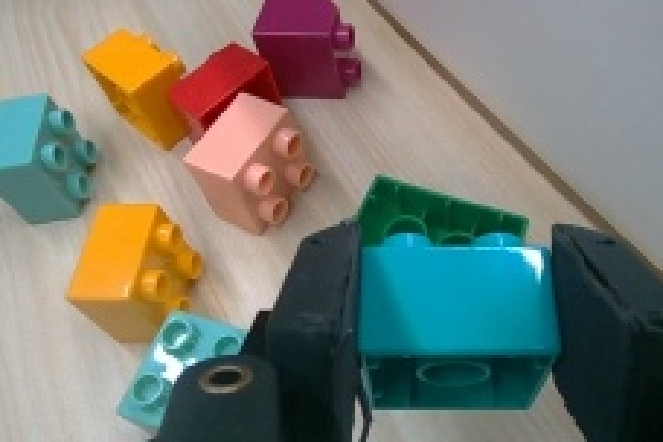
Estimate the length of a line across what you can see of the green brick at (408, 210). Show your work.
True size ≈ 3.9 cm
Edges: (358, 212), (492, 208)
Size in the image = √((492 - 358)² + (212 - 208)²) = 134 px
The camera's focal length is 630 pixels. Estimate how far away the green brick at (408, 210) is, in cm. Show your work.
Distance = focal length · true size / size in the image = 630 · 3.9 / 134 = 18.3 cm
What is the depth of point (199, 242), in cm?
21.4
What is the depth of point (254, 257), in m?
0.21
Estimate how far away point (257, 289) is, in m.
0.20
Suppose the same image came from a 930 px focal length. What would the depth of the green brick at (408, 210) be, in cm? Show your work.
Distance = focal length · true size / size in the image = 930 · 3.9 / 134 = 27.1 cm
